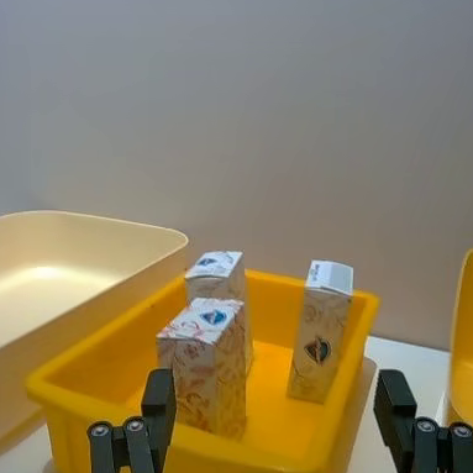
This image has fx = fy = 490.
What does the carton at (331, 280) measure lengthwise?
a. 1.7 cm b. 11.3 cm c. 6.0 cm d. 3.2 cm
b.
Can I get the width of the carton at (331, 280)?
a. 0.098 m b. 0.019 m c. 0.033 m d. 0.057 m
c.
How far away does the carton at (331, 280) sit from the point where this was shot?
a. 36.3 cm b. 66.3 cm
a.
